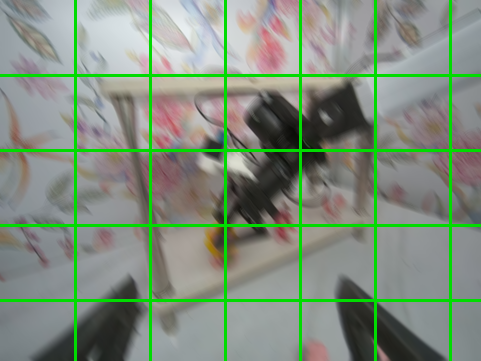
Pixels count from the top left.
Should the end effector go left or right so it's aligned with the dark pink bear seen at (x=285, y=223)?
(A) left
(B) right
(B) right
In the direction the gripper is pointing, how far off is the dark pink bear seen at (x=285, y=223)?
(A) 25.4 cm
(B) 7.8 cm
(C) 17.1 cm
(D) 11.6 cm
(A) 25.4 cm
